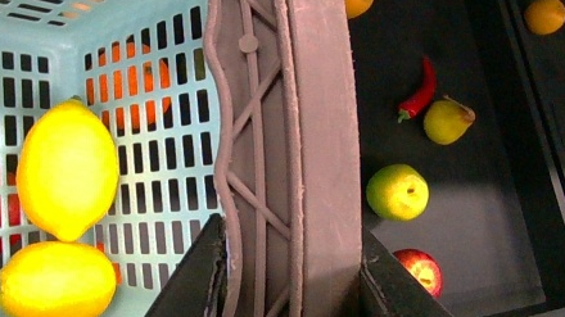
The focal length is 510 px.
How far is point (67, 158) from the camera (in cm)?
30.5
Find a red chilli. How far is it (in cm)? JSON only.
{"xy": [419, 102], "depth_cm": 83.3}
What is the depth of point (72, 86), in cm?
36.3
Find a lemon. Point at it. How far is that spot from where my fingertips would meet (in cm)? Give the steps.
Where the fingertips would meet: pixel (281, 228), depth: about 10.2 cm
Lemon: pixel (67, 163), depth: about 30.4 cm
Ahead = object depth - fingertip depth = 30.4 - 10.2 = 20.2 cm
Right of the fingertips: about -10.9 cm
Down from the fingertips: about 0.4 cm
Distance = sqrt(ahead^2 + right^2 + down^2) = sqrt(20.2^2 + (-10.9)^2 + 0.4^2) = 23.0 cm
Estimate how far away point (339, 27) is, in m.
0.085
